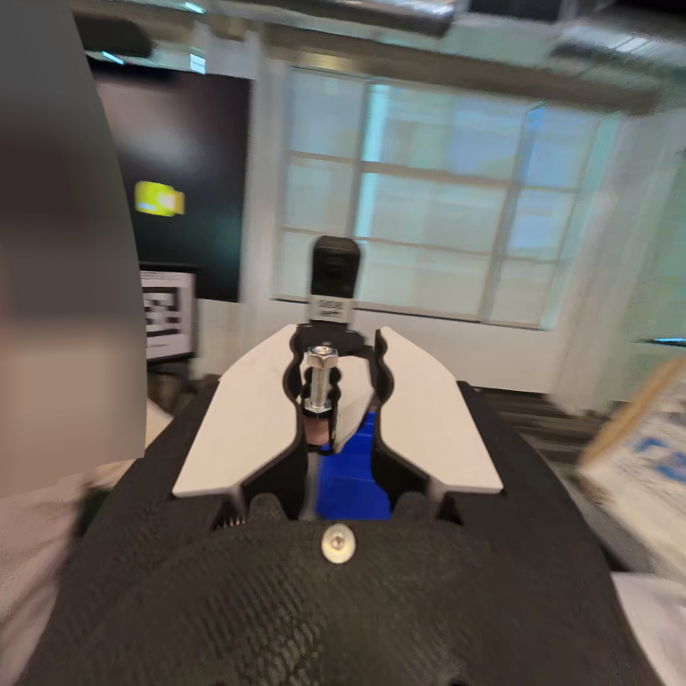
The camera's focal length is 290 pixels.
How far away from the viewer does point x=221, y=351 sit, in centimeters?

about 279.6 cm

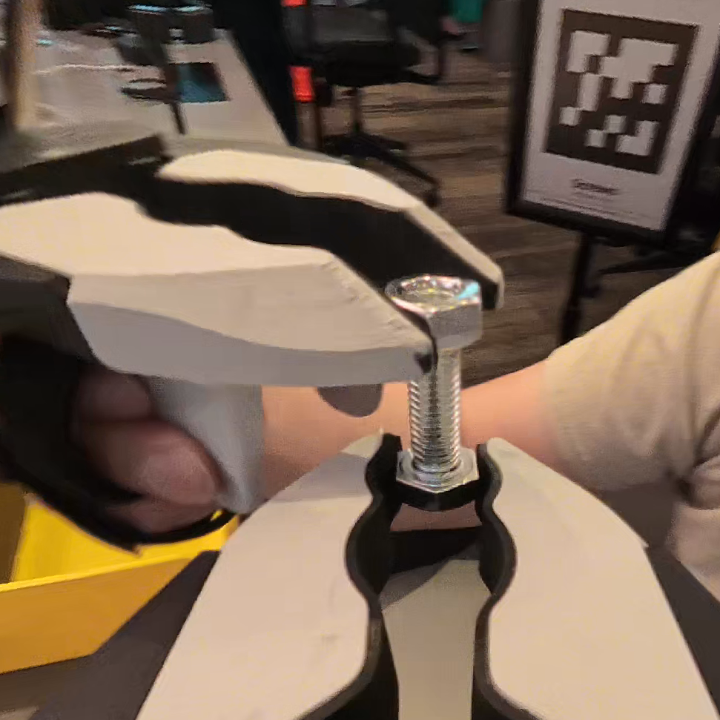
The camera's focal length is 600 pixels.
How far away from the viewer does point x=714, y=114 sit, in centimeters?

about 68.9 cm

